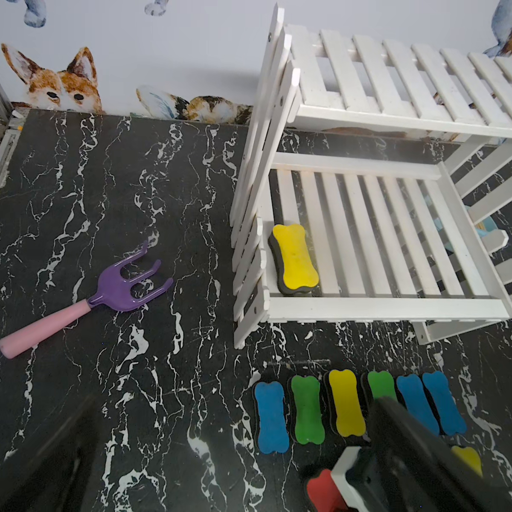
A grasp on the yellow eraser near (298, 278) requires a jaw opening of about 36mm.
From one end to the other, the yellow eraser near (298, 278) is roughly 70mm.
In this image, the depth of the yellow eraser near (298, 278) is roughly 283mm.
